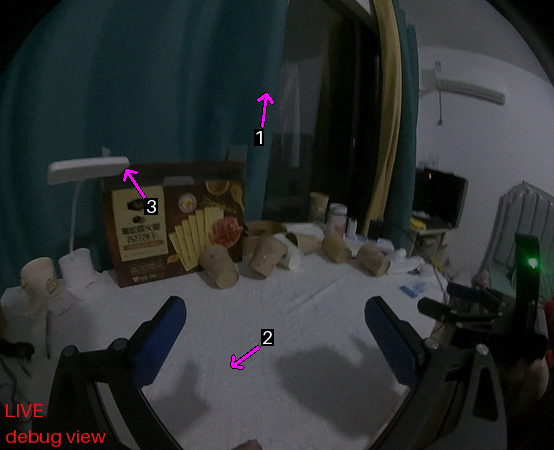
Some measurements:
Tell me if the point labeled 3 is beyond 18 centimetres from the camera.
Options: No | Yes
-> Yes
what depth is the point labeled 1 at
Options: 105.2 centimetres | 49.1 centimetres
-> 49.1 centimetres
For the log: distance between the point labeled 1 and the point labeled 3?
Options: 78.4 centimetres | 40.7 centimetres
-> 40.7 centimetres
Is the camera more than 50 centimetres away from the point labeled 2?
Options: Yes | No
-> No
